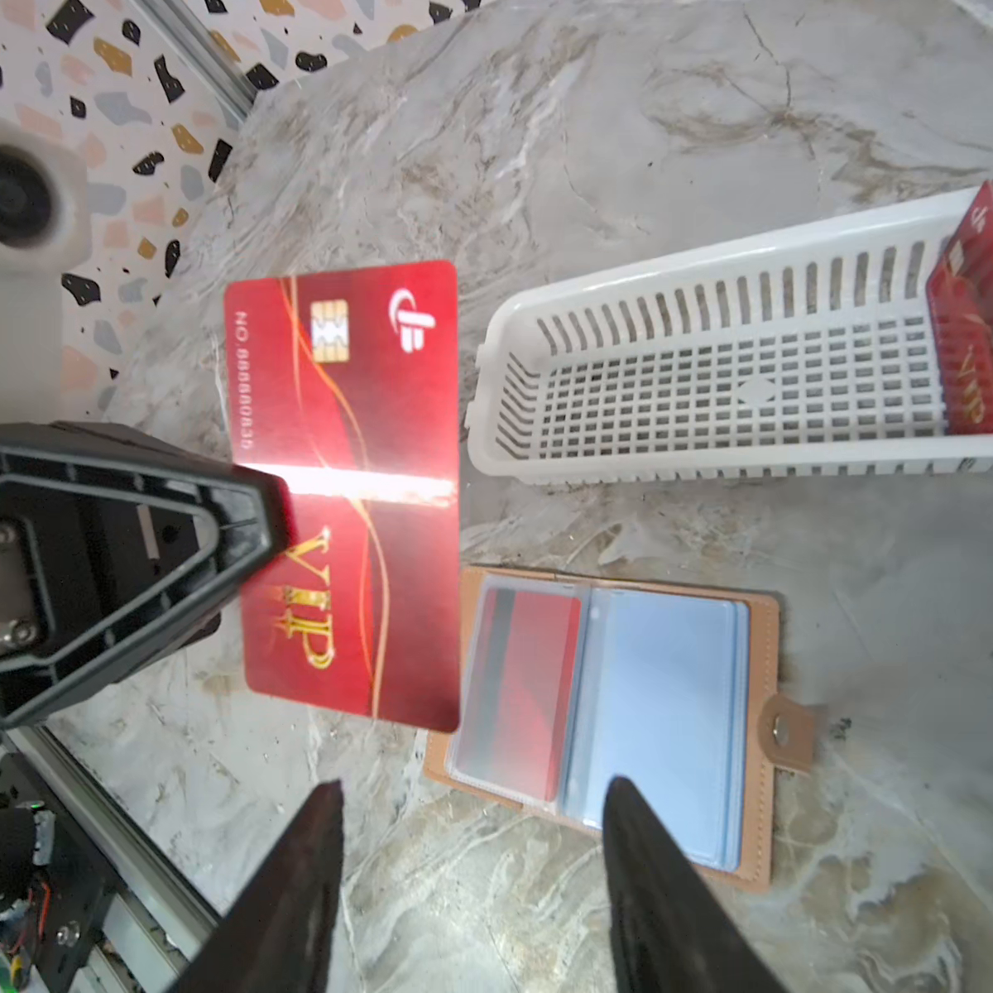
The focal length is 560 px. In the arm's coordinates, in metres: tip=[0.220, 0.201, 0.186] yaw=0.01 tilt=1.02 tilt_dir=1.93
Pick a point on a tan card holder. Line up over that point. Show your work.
Tan card holder: at (660, 688)
Spot straight below the gripper: (673, 805)
Offset right in the picture ≈ 0.001 m
Offset up in the picture ≈ 0.042 m
Picture right, in the arm's axes = (cos(yaw), sin(yaw)) = (cos(0.01), sin(0.01)) = (1.000, 0.010)
Picture up, in the arm's axes = (-sin(yaw), cos(yaw)) = (-0.010, 1.000)
Move = offset right × picture right + offset up × picture up = 0.001 × (1.000, 0.010) + 0.042 × (-0.010, 1.000) = (0.001, 0.042) m
Goal = tip + move = (0.220, 0.201) + (0.001, 0.042) = (0.221, 0.243) m
Length of the move = √(0.001² + 0.042²) = 0.042 m
Already lined up (within 0.02 m)? 0.042 ≥ 0.02, so no
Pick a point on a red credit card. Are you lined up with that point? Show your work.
Red credit card: at (369, 412)
Spot straight below the gripper: (673, 805)
Offset right in the picture ≈ -0.011 m
Offset up in the picture ≈ 0.066 m
Picture right, in the arm's axes = (cos(yaw), sin(yaw)) = (cos(0.01), sin(0.01)) = (1.000, 0.010)
Picture up, in the arm's axes = (-sin(yaw), cos(yaw)) = (-0.010, 1.000)
Move = offset right × picture right + offset up × picture up = -0.011 × (1.000, 0.010) + 0.066 × (-0.010, 1.000) = (-0.012, 0.066) m
Goal = tip + move = (0.220, 0.201) + (-0.012, 0.066) = (0.208, 0.267) m
Length of the move = √((-0.012)² + 0.066²) = 0.067 m
Lined up (within 0.02 m)? 0.067 ≥ 0.02, so no
